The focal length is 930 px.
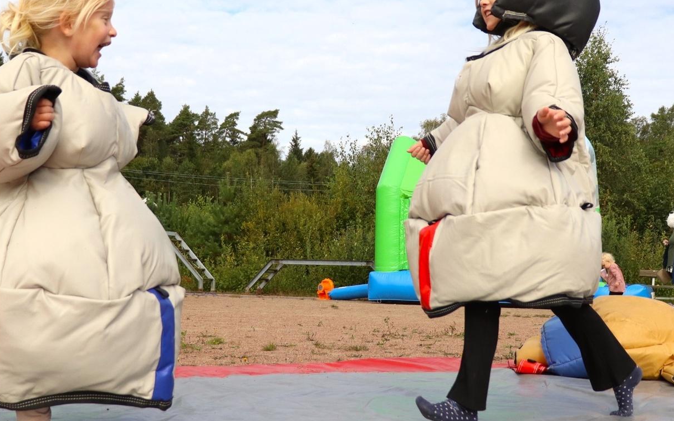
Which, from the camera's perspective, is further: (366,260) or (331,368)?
(366,260)

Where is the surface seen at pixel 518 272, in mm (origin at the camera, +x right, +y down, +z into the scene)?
(489, 166, 2489)

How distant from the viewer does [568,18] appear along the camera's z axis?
9.14 ft

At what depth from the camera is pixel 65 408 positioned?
9.51ft

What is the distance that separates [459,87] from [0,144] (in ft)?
4.59

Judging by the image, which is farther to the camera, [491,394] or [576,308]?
[491,394]

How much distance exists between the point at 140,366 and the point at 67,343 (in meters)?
0.18

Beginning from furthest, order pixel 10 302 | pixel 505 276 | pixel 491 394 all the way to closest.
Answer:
pixel 491 394, pixel 505 276, pixel 10 302

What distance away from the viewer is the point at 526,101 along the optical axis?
259cm

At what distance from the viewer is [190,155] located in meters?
41.1

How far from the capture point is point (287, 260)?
15915mm

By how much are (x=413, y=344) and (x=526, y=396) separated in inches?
125

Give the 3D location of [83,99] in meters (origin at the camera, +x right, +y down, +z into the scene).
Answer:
(-0.63, -0.28, 2.32)

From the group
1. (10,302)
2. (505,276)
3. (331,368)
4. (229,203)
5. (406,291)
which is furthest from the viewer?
(229,203)

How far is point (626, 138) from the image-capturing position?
84.5 ft

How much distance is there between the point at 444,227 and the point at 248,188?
56.6 ft

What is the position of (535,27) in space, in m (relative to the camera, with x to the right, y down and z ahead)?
(0.61, -0.56, 2.83)

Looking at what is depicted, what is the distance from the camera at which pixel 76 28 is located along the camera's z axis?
2.46m

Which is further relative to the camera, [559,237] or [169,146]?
[169,146]

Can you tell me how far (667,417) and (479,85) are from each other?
1149 mm

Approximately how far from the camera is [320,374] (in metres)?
3.75

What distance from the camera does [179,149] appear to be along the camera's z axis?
135ft

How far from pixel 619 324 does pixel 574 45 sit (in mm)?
1428
